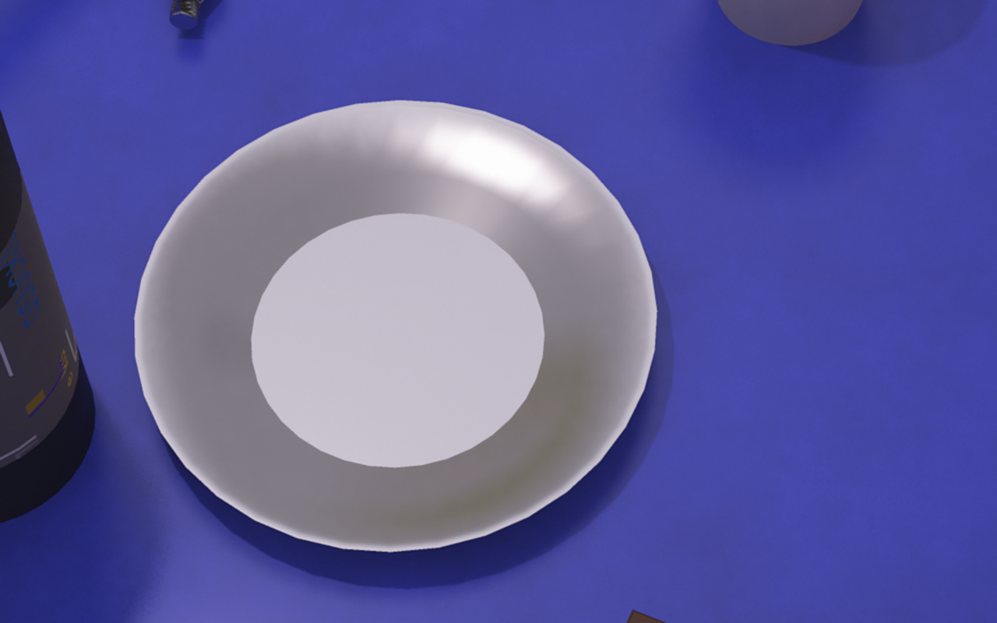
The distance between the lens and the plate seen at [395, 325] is 98 centimetres.
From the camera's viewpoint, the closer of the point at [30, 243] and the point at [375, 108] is the point at [30, 243].
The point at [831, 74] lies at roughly 104 centimetres from the camera.
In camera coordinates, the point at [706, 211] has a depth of 101 centimetres.
